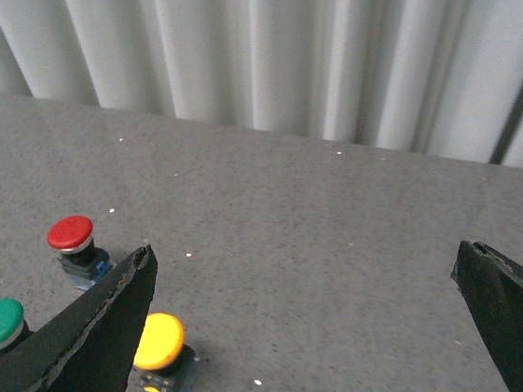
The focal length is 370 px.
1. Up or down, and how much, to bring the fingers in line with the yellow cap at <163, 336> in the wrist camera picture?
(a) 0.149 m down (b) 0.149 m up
(a)
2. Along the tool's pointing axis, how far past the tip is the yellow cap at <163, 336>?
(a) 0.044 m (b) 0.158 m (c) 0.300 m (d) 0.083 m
(d)
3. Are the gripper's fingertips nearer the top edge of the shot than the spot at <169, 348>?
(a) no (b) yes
(b)
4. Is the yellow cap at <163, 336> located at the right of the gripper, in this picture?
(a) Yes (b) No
(b)
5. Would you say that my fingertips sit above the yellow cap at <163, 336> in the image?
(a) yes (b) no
(a)
